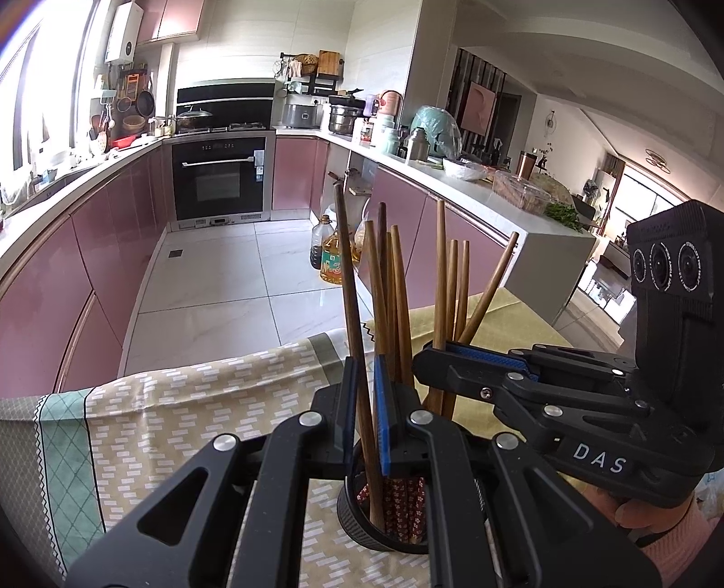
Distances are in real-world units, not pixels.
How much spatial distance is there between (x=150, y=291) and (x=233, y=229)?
0.897 meters

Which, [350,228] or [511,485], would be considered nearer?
[511,485]

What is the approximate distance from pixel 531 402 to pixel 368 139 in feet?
5.920

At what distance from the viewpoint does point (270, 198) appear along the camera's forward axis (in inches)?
82.42

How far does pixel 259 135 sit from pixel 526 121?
4039 mm

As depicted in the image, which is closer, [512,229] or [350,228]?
[512,229]

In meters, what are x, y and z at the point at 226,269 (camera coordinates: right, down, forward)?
(-0.858, -0.144, 1.596)

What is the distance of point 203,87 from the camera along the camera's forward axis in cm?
155.8

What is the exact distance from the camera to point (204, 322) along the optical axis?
1.228 meters

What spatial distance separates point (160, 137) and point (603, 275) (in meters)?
5.531

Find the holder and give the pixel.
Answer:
[358,527]

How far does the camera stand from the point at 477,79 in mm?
2625

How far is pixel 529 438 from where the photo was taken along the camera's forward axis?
6.8cm

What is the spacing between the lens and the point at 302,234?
2110mm

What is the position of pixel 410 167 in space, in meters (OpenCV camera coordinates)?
(0.177, -0.472, 0.964)

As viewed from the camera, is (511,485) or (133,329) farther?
(133,329)

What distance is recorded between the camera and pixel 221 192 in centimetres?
187.5

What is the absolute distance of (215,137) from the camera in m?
1.586
